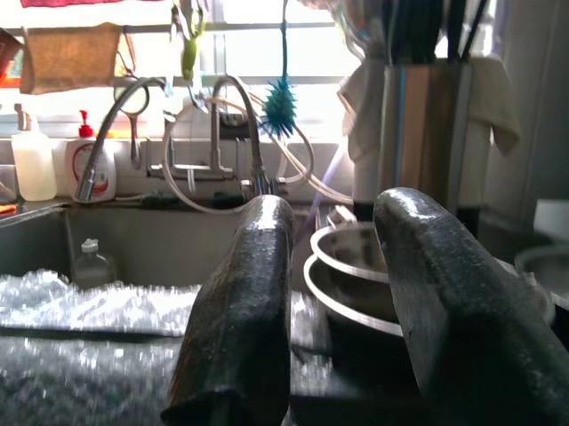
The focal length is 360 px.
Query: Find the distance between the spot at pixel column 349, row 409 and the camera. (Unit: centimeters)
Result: 20
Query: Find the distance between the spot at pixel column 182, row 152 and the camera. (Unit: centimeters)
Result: 75
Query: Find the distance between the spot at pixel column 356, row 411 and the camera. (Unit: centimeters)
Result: 20
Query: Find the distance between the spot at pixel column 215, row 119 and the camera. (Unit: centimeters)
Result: 69
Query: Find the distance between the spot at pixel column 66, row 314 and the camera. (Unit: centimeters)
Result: 25
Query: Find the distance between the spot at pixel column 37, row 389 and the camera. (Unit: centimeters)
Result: 21
